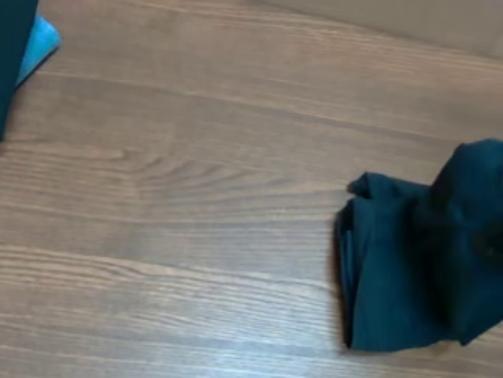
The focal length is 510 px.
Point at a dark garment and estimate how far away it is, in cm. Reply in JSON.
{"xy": [431, 294], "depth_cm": 52.6}
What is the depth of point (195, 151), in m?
0.562
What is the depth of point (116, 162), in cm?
53.5
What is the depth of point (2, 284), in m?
0.465
